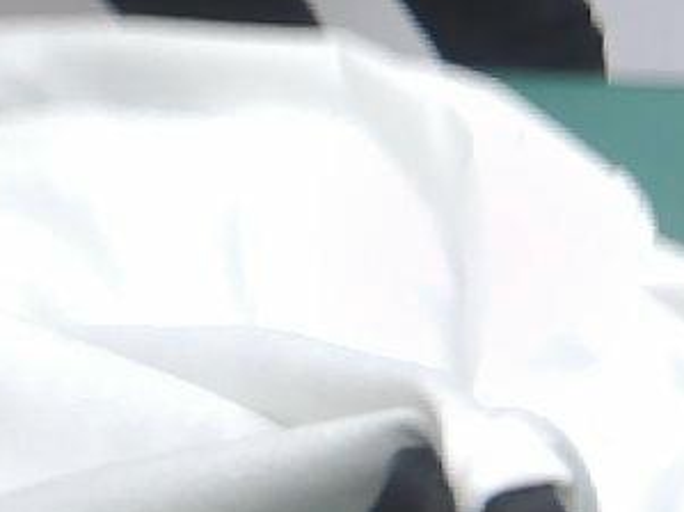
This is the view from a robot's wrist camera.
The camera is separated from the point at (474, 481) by 4.2 inches.
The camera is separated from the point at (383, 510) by 4.0 inches.
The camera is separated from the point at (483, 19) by 32.0 inches.
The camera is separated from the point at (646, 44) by 52.0 inches.
